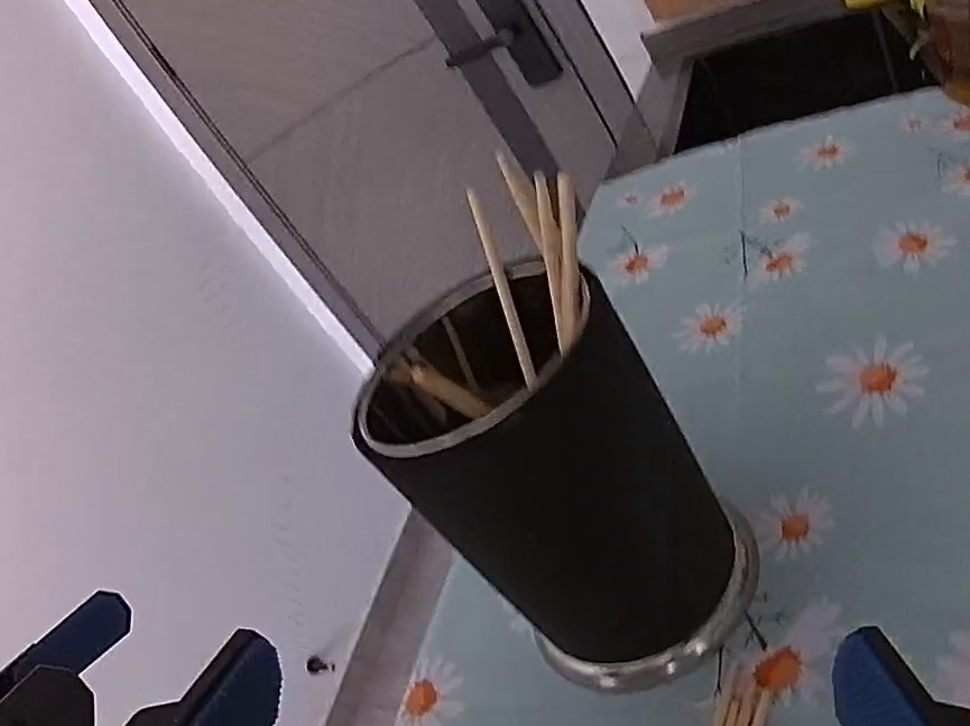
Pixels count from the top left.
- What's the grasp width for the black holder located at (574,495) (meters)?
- 0.10 meters.
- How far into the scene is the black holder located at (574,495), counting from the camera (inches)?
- 9 inches.
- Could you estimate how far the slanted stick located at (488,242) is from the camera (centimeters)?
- 27 centimeters.
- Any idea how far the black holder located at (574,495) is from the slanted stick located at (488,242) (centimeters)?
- 11 centimeters.
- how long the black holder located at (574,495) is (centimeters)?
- 20 centimeters.
